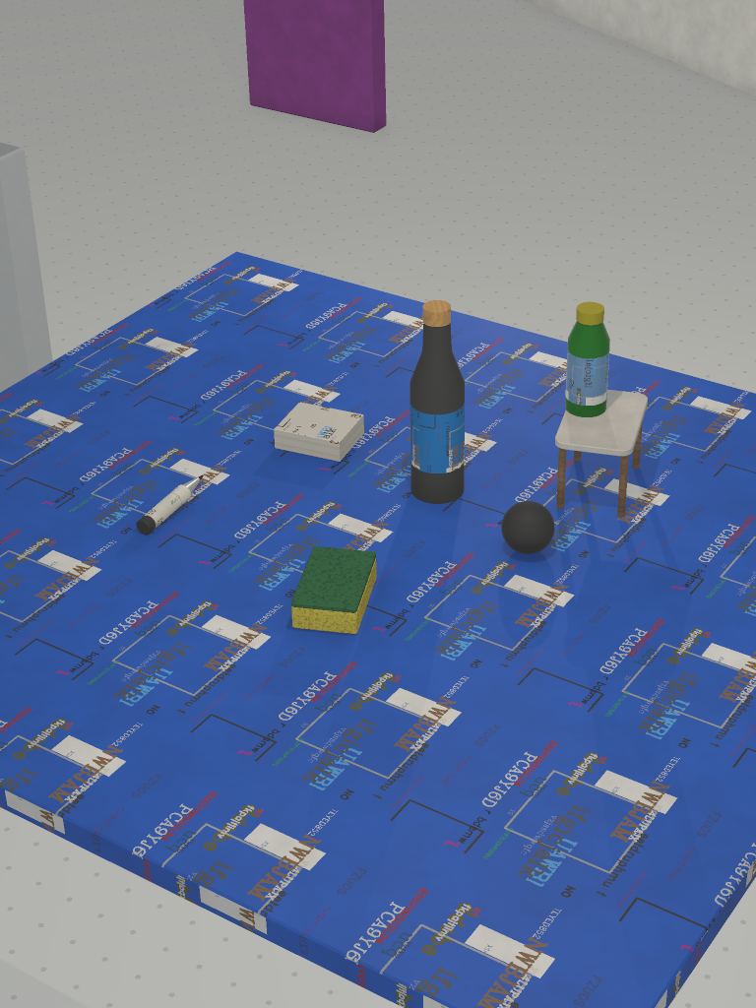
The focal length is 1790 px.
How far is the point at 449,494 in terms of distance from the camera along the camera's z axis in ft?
6.582

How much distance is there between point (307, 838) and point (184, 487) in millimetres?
571

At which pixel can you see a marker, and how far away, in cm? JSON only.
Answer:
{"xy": [166, 506], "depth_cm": 198.7}

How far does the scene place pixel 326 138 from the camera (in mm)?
4865

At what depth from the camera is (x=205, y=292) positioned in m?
2.475

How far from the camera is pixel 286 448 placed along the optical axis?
211.1cm

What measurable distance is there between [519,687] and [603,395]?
0.403 m

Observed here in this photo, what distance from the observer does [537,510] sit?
6.216 ft

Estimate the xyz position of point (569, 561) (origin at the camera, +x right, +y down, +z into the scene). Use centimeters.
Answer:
(20.4, 6.1, 190.9)

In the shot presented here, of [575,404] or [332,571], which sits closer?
[332,571]

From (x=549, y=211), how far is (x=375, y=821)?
3046 mm

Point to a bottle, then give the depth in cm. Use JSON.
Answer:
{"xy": [588, 362], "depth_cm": 194.8}

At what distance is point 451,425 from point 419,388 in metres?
0.056

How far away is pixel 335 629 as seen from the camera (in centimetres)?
180.8

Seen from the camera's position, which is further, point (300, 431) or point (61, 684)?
point (300, 431)

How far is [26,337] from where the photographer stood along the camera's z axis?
333.6cm

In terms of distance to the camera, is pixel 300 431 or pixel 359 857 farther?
pixel 300 431

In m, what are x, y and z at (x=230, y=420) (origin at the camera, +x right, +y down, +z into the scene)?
(-0.179, -0.101, 2.176)

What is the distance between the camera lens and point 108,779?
1.633 meters
